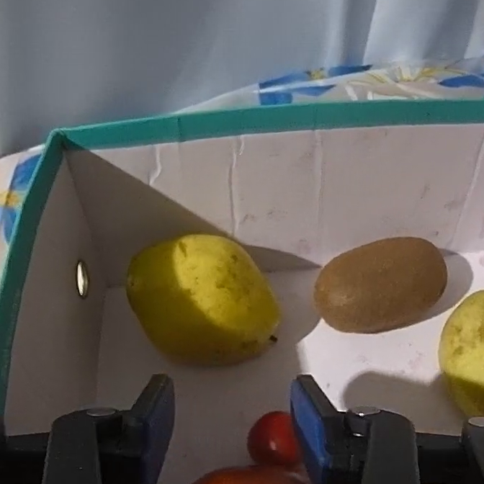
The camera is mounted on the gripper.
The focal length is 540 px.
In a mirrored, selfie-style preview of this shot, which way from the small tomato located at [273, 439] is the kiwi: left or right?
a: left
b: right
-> a
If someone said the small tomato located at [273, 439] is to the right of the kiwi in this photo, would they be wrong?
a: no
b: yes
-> b
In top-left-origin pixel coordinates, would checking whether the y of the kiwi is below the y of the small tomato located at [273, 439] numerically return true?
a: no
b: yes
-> b
